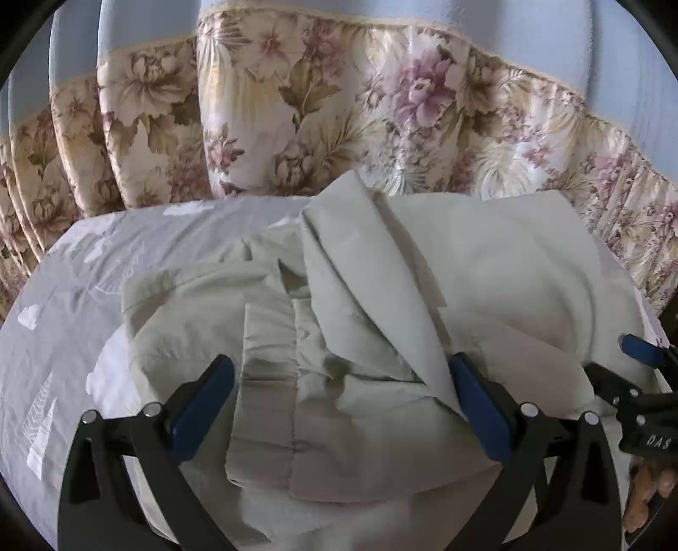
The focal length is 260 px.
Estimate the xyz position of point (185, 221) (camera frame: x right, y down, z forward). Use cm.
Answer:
(-17.5, -6.5, 25.5)

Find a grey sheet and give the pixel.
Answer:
(64,297)

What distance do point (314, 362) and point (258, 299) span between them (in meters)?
0.055

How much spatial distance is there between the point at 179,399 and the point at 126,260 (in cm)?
22.2

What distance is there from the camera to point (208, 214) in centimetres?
26.4

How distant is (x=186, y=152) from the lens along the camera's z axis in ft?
1.118

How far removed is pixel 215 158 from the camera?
267 mm

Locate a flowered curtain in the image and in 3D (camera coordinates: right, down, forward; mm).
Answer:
[339,106], at (0, -256, 327)

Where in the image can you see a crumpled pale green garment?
[487, 271]

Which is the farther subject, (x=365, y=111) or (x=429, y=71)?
(x=365, y=111)

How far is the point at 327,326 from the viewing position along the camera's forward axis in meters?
0.130

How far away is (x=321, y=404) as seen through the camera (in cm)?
11.1

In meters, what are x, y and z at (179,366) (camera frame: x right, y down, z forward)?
(-0.083, 0.046, 0.112)

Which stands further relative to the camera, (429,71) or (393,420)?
(429,71)

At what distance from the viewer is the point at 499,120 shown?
0.323 meters

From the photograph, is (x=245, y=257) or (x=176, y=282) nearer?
(x=176, y=282)

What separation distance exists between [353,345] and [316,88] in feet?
1.106

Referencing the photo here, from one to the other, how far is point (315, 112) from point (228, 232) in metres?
0.217

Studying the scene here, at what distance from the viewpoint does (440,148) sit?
32.2 cm

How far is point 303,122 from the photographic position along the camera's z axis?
1.009 ft
